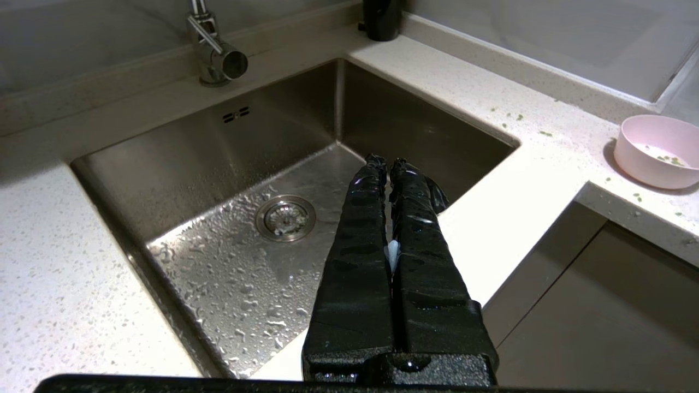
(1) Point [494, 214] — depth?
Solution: 41.8 centimeters
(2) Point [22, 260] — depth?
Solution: 34.9 centimeters
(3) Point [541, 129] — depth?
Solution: 55.1 centimeters
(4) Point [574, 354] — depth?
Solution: 66.0 centimeters
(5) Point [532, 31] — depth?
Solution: 60.3 centimeters
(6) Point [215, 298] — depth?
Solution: 54.0 centimeters
